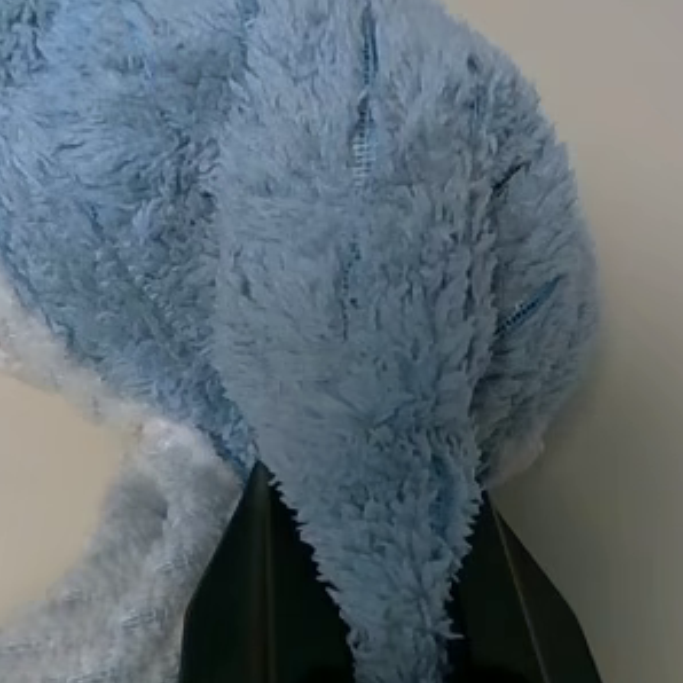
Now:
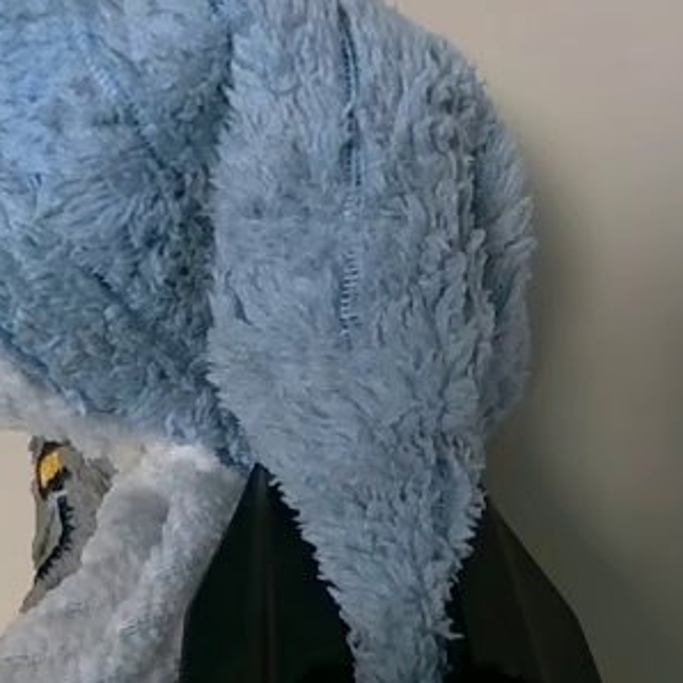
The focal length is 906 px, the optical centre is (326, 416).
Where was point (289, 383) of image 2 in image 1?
moved
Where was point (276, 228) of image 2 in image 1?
moved
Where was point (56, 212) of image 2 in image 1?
moved
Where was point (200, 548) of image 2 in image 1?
moved
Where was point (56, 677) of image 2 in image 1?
moved
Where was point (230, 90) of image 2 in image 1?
moved
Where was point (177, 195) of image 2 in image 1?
moved
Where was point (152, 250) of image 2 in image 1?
moved
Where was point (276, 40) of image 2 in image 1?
moved
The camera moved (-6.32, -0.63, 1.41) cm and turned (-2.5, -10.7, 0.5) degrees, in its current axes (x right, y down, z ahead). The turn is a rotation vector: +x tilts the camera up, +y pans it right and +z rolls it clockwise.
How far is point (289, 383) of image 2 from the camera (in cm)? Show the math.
Match in image 1: it moved, so can't triangulate
Depth ≈ 10.6 cm
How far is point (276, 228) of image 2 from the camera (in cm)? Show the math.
Match in image 1: it moved, so can't triangulate
Depth ≈ 10.6 cm
